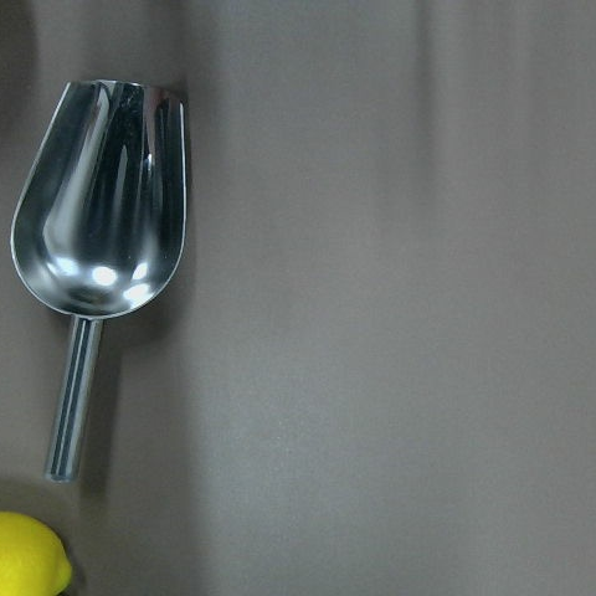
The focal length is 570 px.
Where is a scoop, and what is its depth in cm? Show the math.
Location: (97, 232)
Opposite edges: (11, 250), (148, 300)
Size in the image = √((148 − 11)² + (300 − 250)²) = 146 px
Actual size ≈ 8.1 cm
Distance from the camera = focal length × actual size ÷ size in the image = 570 × 8.1 ÷ 146 = 31.6 cm
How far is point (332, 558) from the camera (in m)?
0.390
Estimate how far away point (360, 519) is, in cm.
38.8
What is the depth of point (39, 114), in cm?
35.9
